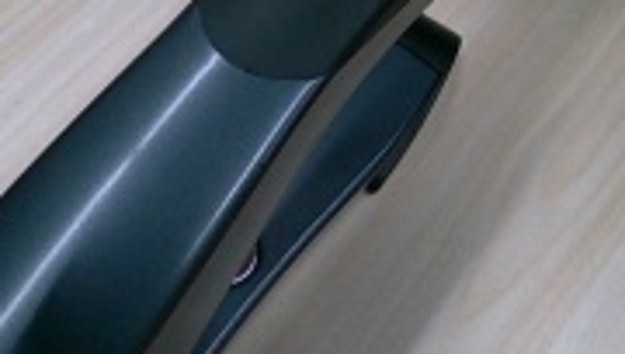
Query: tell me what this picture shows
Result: a close-up of a dark, shiny object that looks like a stapler, lying on a pale wood-grain surface.
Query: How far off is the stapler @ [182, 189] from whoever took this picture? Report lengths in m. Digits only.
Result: 0.119
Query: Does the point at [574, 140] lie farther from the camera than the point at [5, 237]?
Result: Yes
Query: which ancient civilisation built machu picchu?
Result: the inca
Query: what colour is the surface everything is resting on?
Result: light beige wood
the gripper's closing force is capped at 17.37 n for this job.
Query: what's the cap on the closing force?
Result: the closing force is capped at 17.37 n.
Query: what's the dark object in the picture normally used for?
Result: it looks like a stapler, which is used to fasten sheets of paper together.
